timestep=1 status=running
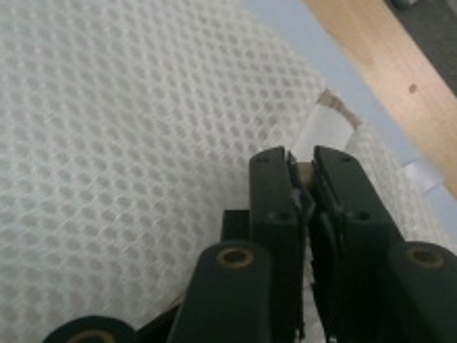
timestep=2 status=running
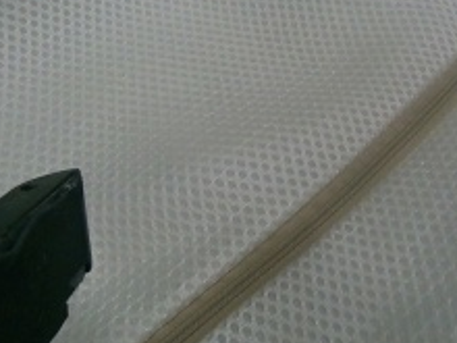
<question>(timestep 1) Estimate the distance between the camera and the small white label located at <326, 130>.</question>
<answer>12.0cm</answer>
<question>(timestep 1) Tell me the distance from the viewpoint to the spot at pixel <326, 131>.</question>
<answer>12.0cm</answer>
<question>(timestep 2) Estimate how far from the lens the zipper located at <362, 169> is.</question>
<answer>15.8cm</answer>
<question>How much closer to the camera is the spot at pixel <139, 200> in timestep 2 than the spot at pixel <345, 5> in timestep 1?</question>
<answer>3.3cm</answer>
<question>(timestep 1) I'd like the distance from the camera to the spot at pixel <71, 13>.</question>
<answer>11.4cm</answer>
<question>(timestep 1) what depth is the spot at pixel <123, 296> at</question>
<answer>9.7cm</answer>
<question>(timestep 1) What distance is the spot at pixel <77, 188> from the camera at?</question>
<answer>10.6cm</answer>
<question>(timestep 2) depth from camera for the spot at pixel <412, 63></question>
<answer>17.6cm</answer>
